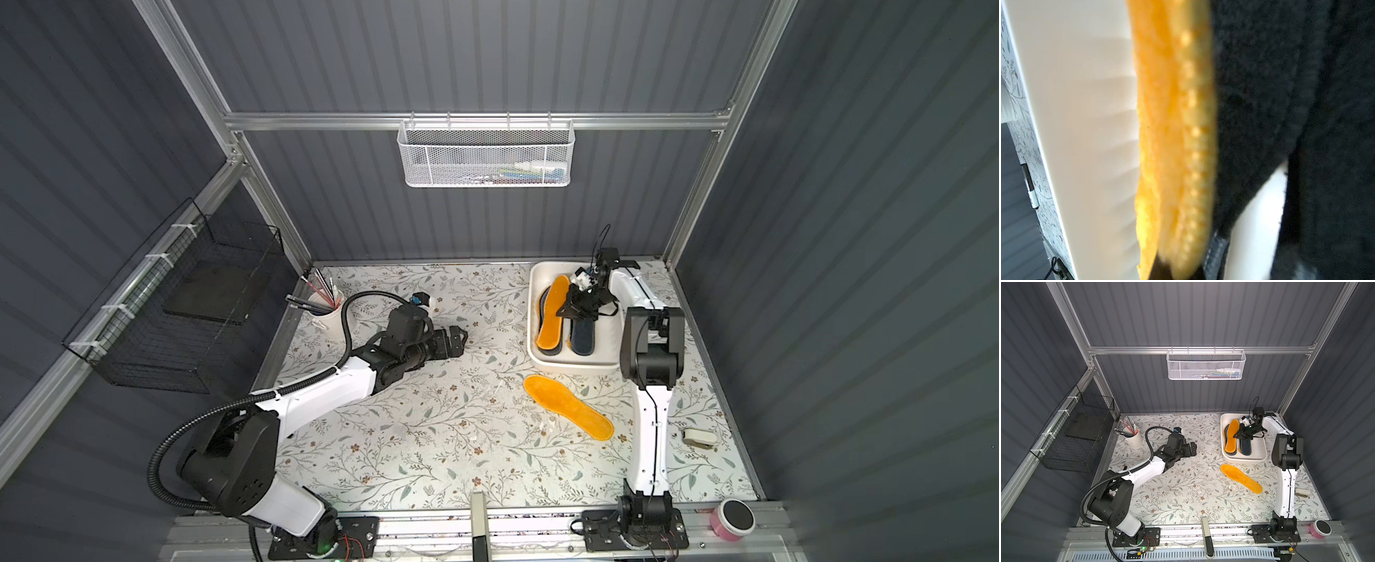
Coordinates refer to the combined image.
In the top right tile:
The estimated depth of the surface at (1087, 232) from the camera is 5.7 inches.
Seen from the camera, the surface at (1263, 192) lies at a depth of 4.2 inches.
For the surface at (1038, 225) versus the surface at (1102, 108), the deeper object is the surface at (1038, 225).
The surface at (1128, 200) and the surface at (1087, 137) sit about 2.4 inches from each other.
